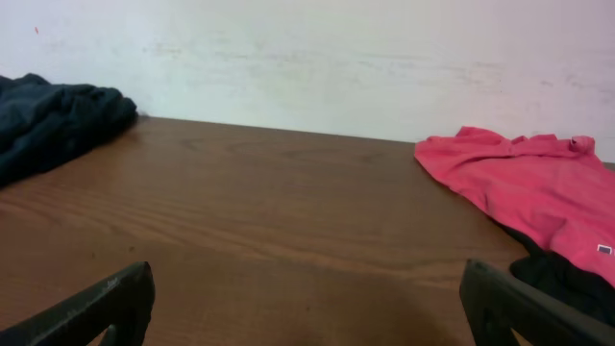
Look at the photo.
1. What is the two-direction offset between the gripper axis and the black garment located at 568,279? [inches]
9.5 right / 5.4 down
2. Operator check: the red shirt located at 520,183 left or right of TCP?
right
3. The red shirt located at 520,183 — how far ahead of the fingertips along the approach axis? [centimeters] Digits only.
31.4
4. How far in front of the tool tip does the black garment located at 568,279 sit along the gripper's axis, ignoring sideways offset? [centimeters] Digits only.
14.8
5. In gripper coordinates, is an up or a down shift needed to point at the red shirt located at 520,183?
down
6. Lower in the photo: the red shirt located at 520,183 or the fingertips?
the fingertips
